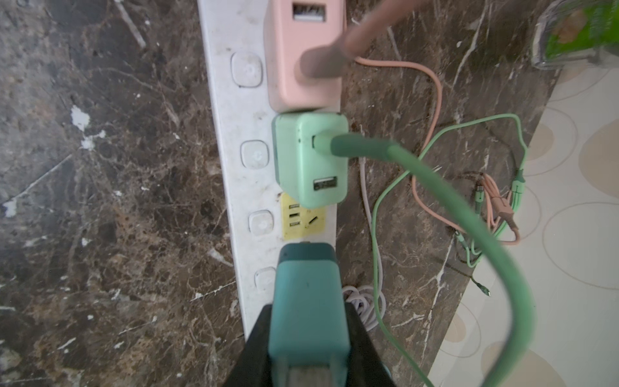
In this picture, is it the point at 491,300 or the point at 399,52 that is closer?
the point at 399,52

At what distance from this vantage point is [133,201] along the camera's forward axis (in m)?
0.135

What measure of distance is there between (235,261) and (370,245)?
15.0 cm

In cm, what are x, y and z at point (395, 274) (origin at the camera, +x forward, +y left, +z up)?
(27.0, -10.8, -9.5)

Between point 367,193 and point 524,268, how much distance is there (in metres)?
0.334

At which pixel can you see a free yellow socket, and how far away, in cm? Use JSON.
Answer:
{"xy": [301, 219], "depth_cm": 15.3}

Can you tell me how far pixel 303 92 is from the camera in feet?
0.285

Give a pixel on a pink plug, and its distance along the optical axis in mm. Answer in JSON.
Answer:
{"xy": [301, 57], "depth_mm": 81}

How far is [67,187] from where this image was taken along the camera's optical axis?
0.393 feet

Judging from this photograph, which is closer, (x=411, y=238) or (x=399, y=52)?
(x=399, y=52)

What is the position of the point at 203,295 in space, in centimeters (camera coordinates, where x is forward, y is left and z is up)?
(17.1, 8.3, -7.6)

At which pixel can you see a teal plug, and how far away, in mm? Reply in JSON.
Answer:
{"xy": [308, 287], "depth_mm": 80}

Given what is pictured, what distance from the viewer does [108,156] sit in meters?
0.124

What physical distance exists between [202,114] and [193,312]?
0.463 feet

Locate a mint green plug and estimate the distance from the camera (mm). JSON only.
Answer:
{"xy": [308, 161], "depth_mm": 94}

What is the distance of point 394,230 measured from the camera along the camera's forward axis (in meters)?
0.246

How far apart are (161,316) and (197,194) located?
0.093m

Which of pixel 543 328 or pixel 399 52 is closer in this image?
pixel 399 52

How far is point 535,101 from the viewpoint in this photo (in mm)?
293

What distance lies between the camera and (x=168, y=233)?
0.485 ft

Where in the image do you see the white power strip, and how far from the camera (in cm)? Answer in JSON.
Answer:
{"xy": [231, 188], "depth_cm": 12.7}

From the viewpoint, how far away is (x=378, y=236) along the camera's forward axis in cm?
23.8
